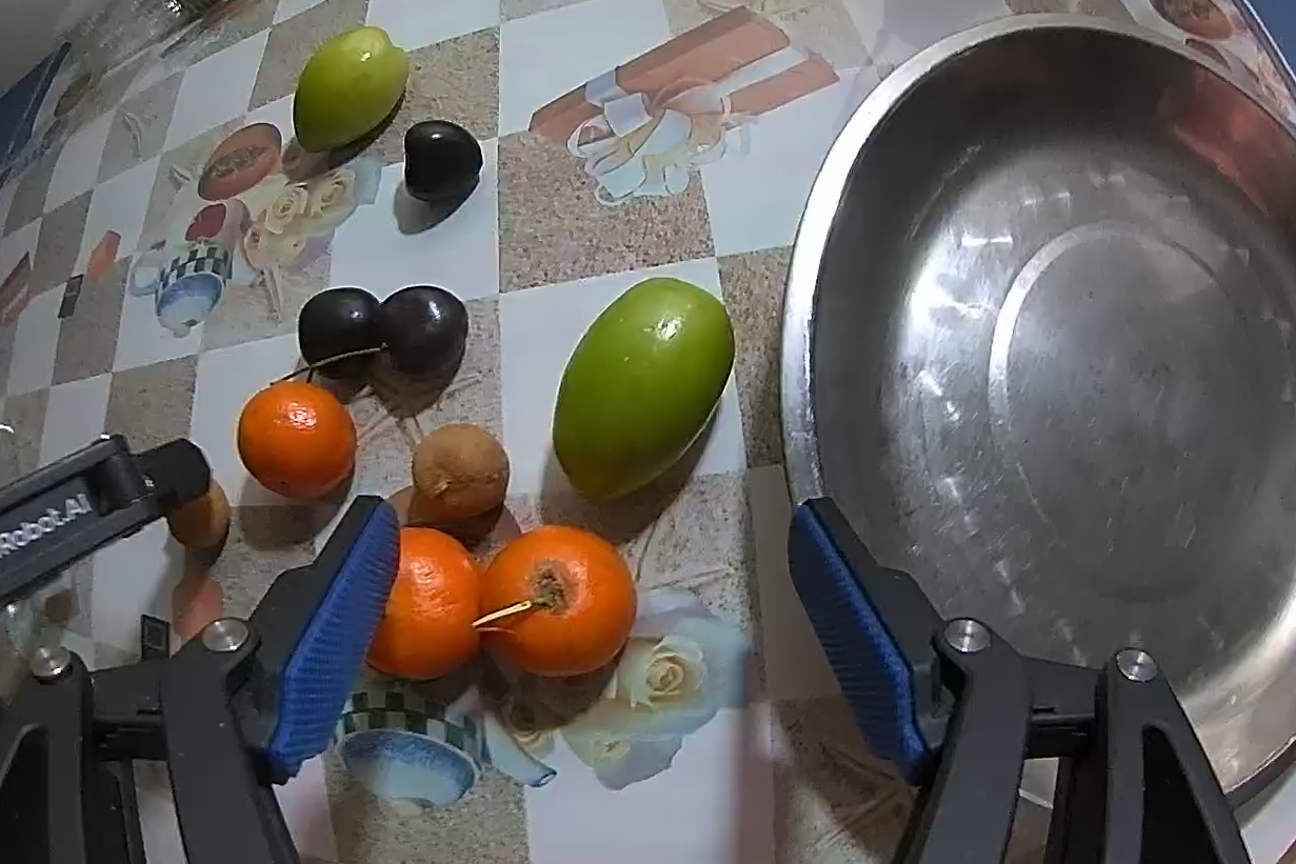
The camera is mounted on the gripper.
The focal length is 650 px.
Operator: Find the true width of the green fruit at <641, 386>. Give it in millimeters.
Robot: 36mm
Operator: Compute the real length of the green fruit at <641, 386>. Give it in millimeters.
Robot: 56mm
Operator: Estimate the real-world distance between the steel bowl at <1097, 381> and the green fruit at <641, 386>. Give it in millimeters.
Robot: 133mm
